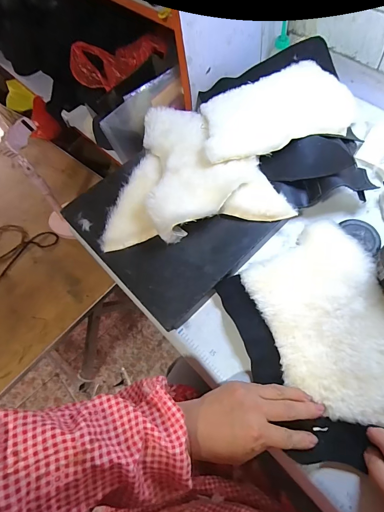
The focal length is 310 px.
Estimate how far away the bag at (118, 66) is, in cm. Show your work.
Edge pixels: (69, 61), (167, 50)
Physical span: about 20.2 cm
Apparent span = sqrt((167 - 69)^2 + (61 - 50)^2) = 99 px
Depth = focal length * physical span / apparent span = 310 * 20.2 / 99 = 63.3 cm
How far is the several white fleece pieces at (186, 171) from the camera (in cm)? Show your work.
Edge pixels: (108, 212), (297, 212)
Physical span: about 27.6 cm
Apparent span = 297 - 108 = 189 px
Depth = focal length * physical span / apparent span = 310 * 27.6 / 189 = 45.3 cm
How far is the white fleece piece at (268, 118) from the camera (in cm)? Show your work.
Edge pixels: (205, 140), (356, 103)
Physical span: about 23.5 cm
Apparent span = sqrt((356 - 205)^2 + (140 - 103)^2) = 155 px
Depth = focal length * physical span / apparent span = 310 * 23.5 / 155 = 47.0 cm
